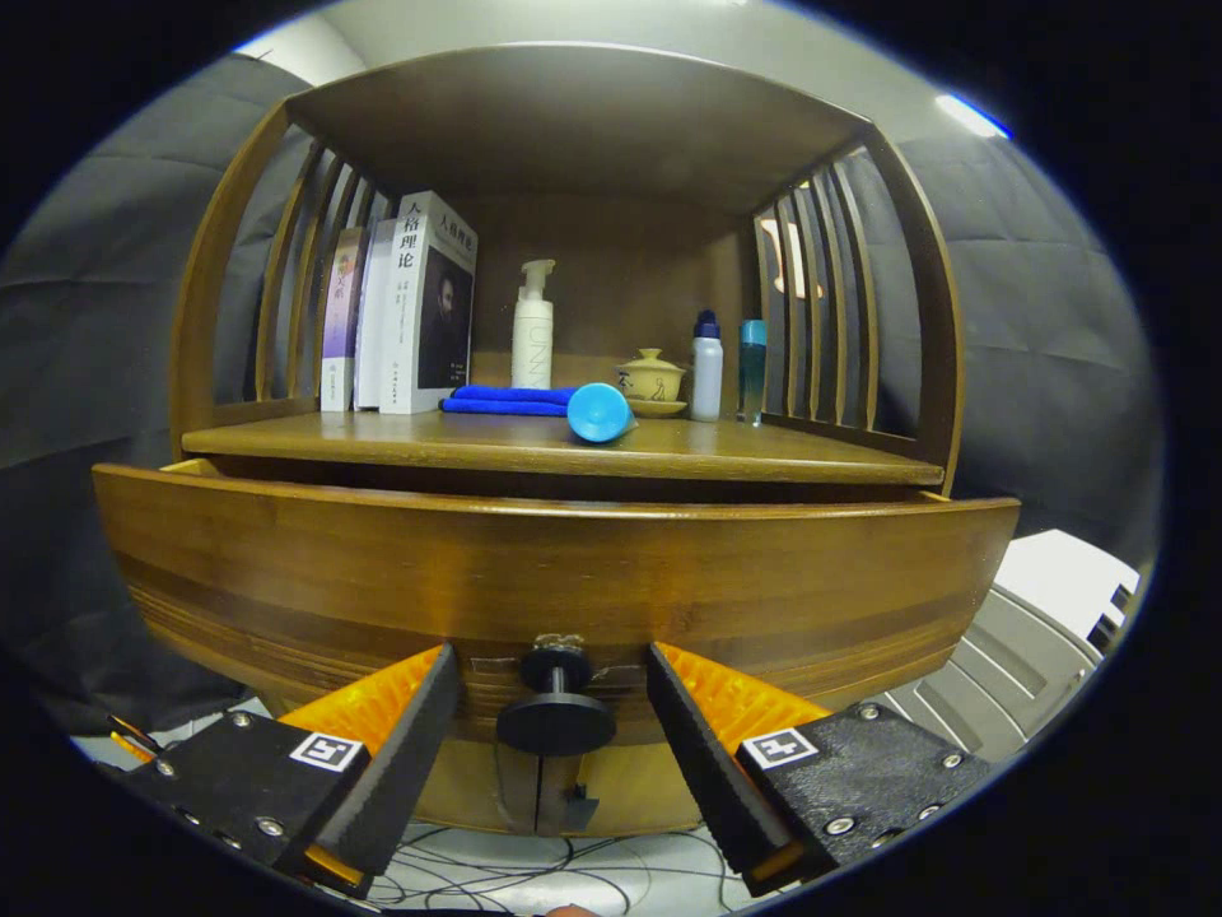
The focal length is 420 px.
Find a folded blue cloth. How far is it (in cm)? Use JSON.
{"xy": [505, 395], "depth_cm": 38.6}
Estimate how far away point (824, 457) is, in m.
0.213
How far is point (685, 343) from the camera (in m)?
0.515
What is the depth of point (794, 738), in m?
0.060
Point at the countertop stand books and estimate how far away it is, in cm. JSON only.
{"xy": [418, 305], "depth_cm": 34.3}
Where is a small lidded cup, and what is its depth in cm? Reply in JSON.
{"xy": [651, 378], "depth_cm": 40.6}
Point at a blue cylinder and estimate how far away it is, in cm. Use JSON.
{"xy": [598, 412], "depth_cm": 20.2}
